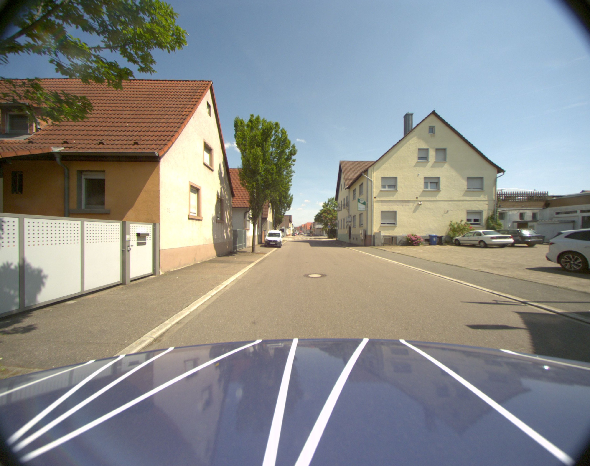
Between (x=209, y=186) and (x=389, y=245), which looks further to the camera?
(x=389, y=245)

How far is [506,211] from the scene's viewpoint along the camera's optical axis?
69.0 ft

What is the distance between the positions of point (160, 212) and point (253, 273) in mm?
4003

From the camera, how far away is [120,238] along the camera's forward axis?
5.58 meters

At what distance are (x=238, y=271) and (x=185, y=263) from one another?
2.25m

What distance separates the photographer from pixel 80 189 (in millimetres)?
7103

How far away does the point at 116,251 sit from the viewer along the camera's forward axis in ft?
18.0

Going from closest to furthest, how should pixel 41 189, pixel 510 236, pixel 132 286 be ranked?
1. pixel 132 286
2. pixel 41 189
3. pixel 510 236

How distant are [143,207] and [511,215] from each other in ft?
100.0

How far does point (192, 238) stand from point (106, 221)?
293 cm

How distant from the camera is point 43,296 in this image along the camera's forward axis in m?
3.93

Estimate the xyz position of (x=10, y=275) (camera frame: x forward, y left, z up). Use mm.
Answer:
(3478, 4794, -671)

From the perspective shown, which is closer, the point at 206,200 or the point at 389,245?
the point at 206,200

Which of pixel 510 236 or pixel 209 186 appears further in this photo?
pixel 510 236

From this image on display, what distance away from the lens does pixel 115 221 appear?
6949 mm

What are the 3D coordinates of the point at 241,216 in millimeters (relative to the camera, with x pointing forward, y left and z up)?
(20879, 5535, 1851)

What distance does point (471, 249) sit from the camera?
16246mm

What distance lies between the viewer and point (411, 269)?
30.0 ft

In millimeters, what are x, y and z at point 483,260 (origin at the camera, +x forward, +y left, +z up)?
(11062, -9978, -1345)

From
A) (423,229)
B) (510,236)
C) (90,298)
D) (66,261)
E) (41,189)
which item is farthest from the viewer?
(423,229)

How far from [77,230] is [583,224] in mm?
34215

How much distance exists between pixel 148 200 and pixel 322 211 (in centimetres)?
4632

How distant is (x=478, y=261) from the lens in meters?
11.0
